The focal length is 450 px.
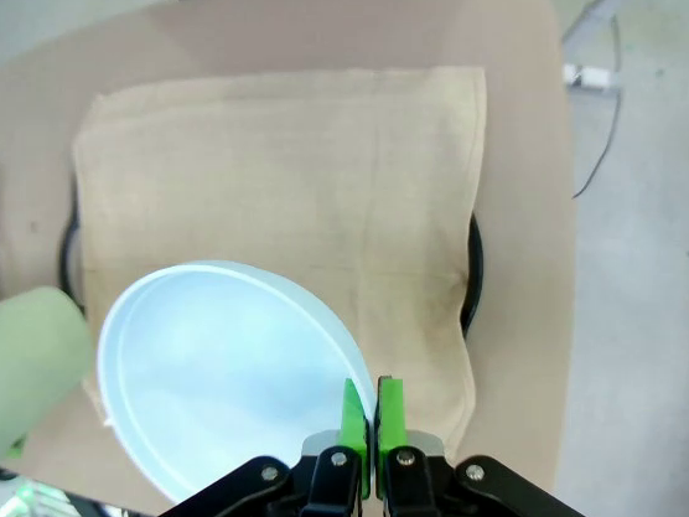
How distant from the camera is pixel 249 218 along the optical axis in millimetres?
409

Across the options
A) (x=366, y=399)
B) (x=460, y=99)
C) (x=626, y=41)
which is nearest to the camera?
(x=366, y=399)

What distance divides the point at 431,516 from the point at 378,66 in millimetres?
383

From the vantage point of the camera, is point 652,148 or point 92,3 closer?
point 652,148

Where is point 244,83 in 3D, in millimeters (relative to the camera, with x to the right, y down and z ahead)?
(-97, -168, 406)

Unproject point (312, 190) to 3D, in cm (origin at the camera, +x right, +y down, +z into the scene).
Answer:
(-2.8, -6.1, 39.9)

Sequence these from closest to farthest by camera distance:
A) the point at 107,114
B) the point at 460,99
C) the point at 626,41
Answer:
the point at 460,99 → the point at 107,114 → the point at 626,41

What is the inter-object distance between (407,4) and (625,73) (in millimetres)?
1166

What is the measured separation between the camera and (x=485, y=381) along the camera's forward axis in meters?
0.39

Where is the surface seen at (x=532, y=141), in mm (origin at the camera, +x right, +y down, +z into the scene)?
(167, -107, 372)

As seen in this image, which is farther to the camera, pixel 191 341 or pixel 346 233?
pixel 346 233

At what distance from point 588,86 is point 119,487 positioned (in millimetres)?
1471

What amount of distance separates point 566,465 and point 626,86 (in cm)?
124.0

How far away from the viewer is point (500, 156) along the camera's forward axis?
1.238 ft

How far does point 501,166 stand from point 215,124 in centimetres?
26.9

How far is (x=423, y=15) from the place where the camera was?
1.244ft

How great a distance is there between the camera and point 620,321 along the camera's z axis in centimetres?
119.2

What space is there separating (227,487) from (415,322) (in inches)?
12.13

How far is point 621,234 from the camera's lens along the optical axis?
117.8cm

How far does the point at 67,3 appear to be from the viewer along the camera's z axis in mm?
1336

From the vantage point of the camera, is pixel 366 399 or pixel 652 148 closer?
pixel 366 399

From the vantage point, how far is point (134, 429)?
0.543 ft

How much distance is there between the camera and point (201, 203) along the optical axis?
0.41m
